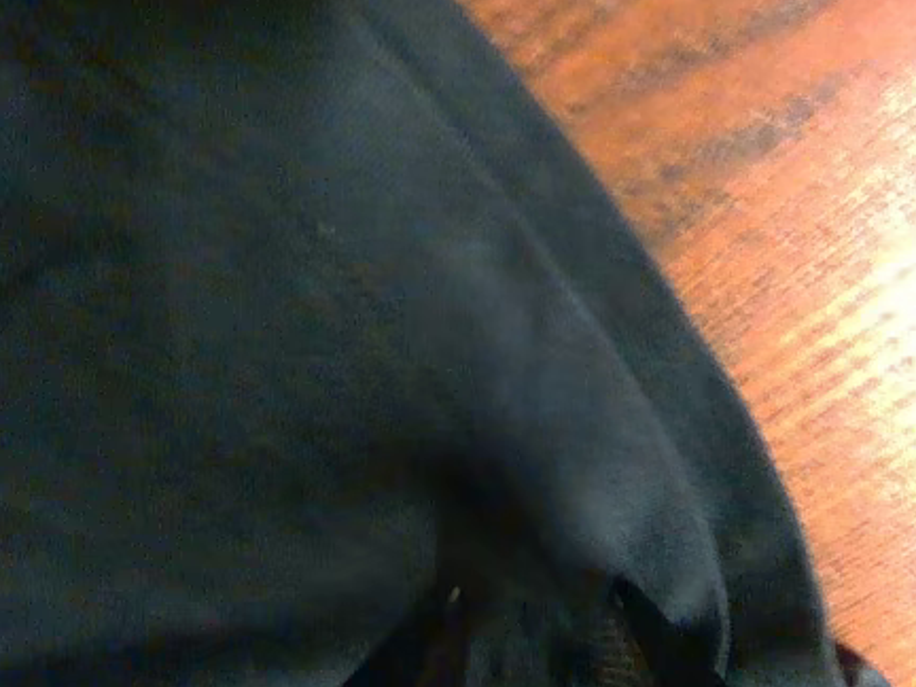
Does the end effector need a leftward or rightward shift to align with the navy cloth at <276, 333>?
Left, I think.
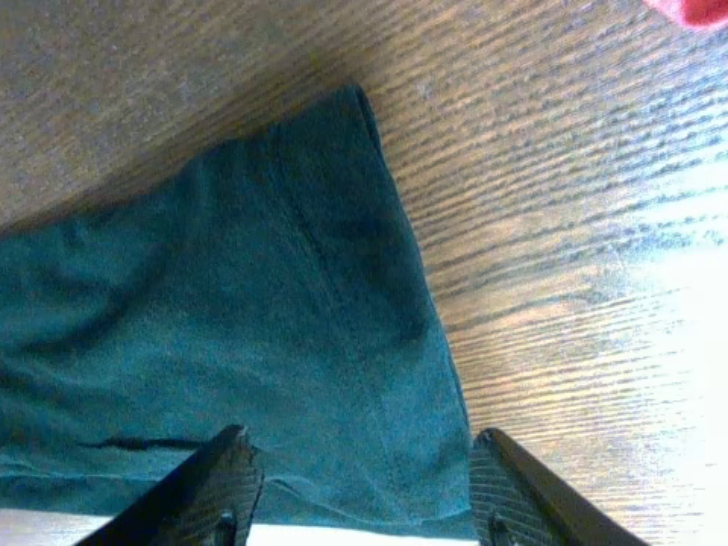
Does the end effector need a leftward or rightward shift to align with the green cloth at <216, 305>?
Left, I think.
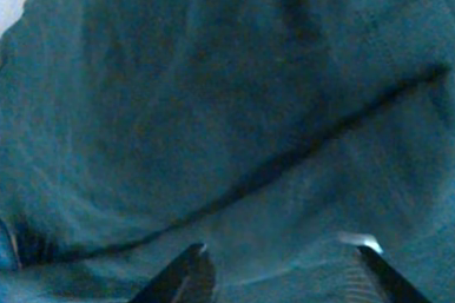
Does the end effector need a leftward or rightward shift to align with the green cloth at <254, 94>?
Left, I think.
